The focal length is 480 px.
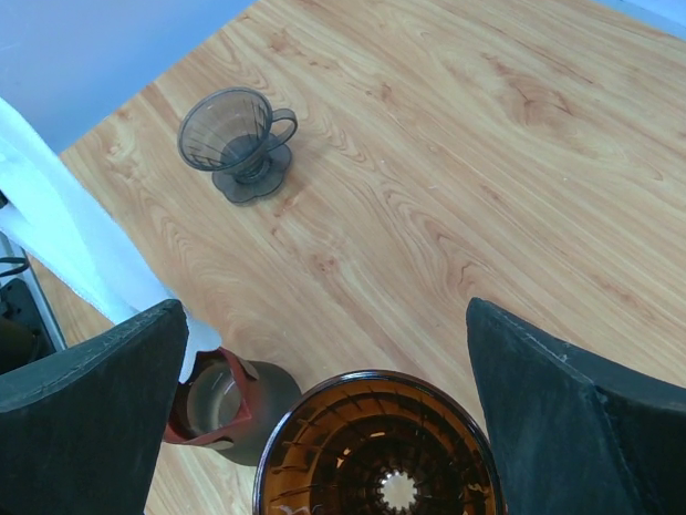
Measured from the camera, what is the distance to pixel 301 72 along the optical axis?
60.7 cm

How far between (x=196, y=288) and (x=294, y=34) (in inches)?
14.64

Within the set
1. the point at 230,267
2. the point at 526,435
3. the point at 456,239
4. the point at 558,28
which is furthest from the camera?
the point at 558,28

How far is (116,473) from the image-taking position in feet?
0.330

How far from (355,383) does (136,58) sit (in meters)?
0.654

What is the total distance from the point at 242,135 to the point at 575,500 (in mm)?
508

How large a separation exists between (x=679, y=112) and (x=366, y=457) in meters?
0.449

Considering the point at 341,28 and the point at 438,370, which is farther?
the point at 341,28

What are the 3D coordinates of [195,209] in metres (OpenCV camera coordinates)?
(-0.174, -0.056, 0.552)

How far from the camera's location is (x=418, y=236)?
0.472 metres

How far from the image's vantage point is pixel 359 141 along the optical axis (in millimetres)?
538

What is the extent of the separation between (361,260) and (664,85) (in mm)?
349

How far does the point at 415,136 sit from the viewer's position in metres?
0.523

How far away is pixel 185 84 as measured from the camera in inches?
25.59

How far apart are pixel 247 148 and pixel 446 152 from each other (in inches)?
8.71

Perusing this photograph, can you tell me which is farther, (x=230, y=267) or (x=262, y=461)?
(x=230, y=267)

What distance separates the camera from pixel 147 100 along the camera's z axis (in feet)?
2.151

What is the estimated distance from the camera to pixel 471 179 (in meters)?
0.485

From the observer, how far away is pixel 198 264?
519mm

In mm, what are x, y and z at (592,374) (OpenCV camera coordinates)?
(45, 21, 87)

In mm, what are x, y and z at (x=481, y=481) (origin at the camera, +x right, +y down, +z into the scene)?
(59, 95, 204)

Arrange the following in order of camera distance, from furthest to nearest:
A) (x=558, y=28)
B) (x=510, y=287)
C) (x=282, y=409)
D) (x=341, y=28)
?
1. (x=341, y=28)
2. (x=558, y=28)
3. (x=510, y=287)
4. (x=282, y=409)

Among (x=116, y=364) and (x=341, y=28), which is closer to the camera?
(x=116, y=364)
